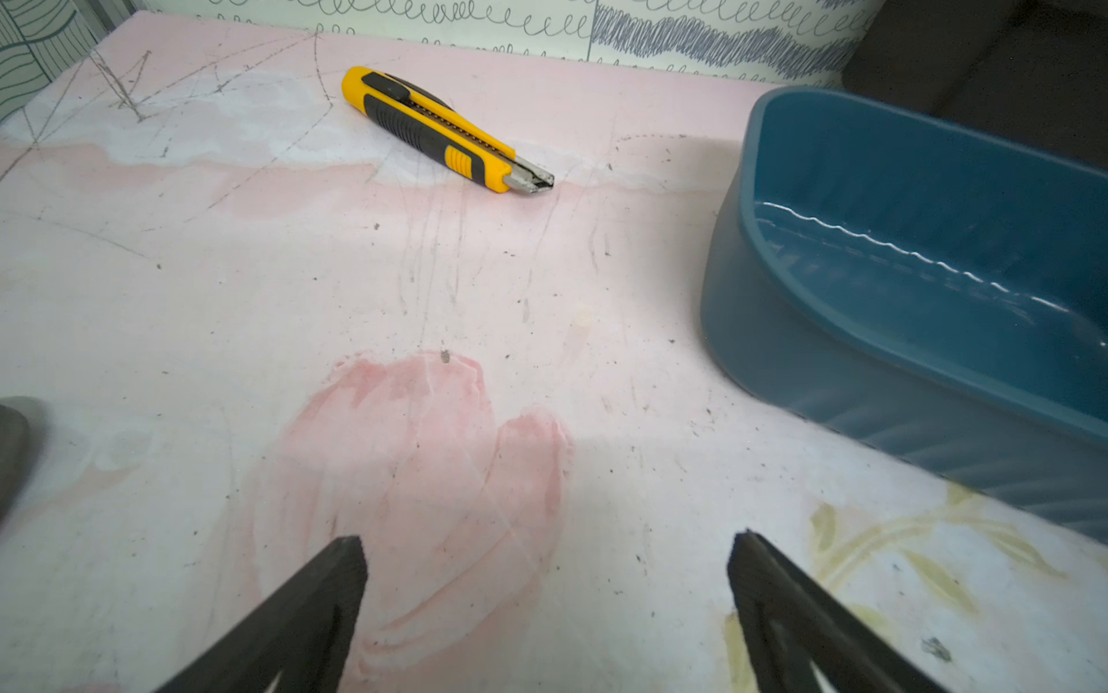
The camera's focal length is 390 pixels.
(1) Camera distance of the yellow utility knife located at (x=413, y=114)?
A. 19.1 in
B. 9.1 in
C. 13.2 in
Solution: B
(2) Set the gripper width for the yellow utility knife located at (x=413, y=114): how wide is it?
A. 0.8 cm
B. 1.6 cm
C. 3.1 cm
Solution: C
